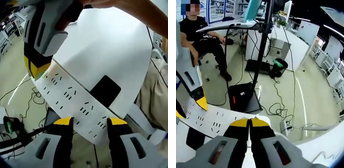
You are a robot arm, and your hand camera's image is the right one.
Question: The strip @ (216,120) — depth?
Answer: About 0.4 feet.

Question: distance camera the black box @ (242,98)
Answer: About 3.0 feet.

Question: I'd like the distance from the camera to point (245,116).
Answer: About 0.5 feet.

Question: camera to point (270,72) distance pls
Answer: About 4.5 feet.

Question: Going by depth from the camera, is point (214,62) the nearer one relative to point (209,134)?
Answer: No.

